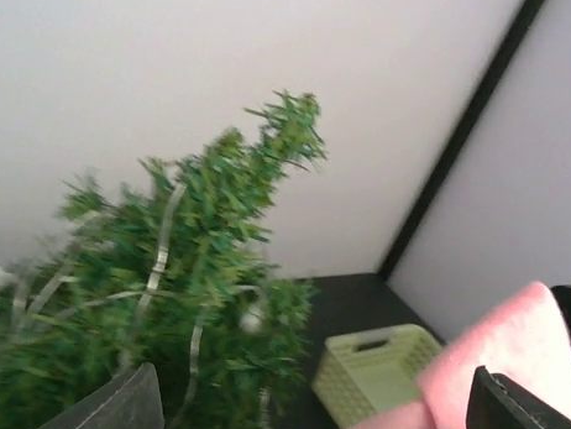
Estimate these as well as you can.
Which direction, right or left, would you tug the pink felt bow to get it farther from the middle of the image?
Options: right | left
right

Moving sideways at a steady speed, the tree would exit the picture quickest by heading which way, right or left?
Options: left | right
left

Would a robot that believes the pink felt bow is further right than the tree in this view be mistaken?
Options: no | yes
no

